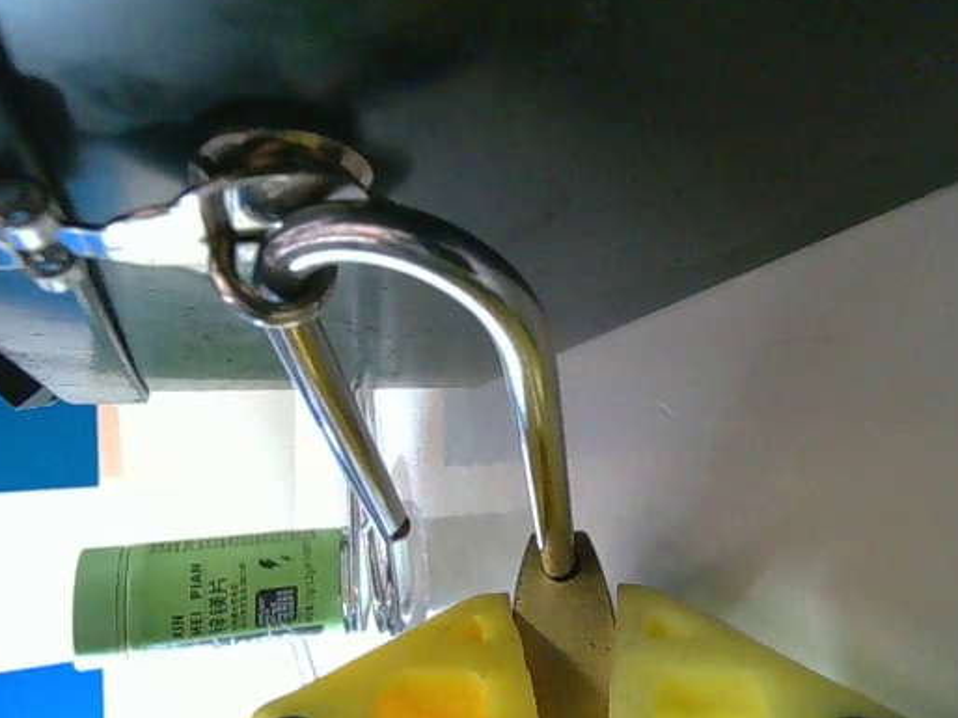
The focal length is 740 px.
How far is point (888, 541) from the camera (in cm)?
7.3
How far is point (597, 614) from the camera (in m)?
0.085
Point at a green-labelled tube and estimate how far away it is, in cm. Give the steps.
Position in the image: (211, 592)
Endpoints: (205, 539), (214, 641)
Size in the image = √((214 - 205)² + (641 - 539)²) = 102 px
Physical size ≈ 4.4 cm
Distance from the camera = focal length · physical size / size in the image = 740 · 4.4 / 102 = 31.9 cm
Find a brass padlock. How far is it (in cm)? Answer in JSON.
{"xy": [569, 687], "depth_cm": 8.0}
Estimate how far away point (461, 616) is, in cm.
8.5
